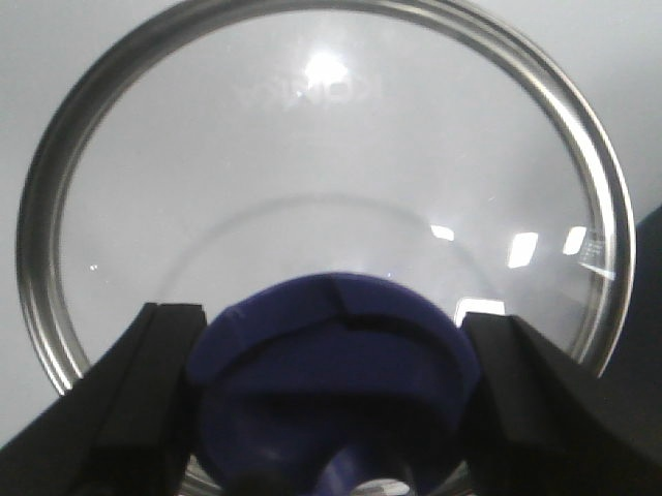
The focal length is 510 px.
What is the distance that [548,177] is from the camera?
9.12 inches

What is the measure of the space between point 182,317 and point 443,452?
0.176ft

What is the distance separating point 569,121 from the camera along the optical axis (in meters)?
0.196

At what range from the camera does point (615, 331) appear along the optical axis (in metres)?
0.197

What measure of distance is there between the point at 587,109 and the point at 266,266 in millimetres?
148

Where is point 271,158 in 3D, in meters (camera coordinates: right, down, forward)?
(-0.027, -0.030, 0.227)

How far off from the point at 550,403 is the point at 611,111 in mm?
188

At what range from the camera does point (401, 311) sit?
85 mm

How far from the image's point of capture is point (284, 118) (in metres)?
0.224

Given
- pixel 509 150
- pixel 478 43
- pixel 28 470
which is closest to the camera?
pixel 28 470

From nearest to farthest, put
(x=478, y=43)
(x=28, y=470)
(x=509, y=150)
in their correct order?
(x=28, y=470) < (x=478, y=43) < (x=509, y=150)

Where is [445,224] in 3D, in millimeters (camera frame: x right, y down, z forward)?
(52, 0, 234)

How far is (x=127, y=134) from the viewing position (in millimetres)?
223

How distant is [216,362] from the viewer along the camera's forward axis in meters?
0.085

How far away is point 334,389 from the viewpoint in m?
0.087

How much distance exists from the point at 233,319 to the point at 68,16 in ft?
0.626

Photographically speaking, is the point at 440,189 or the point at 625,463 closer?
the point at 625,463

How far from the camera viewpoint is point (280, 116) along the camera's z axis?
0.734 ft

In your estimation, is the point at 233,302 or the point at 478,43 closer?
the point at 478,43

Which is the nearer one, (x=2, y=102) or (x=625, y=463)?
(x=625, y=463)

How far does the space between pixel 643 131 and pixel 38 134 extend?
0.877ft

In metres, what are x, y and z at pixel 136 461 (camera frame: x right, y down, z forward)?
(-0.027, 0.033, 0.071)

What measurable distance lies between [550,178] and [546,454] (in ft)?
0.587
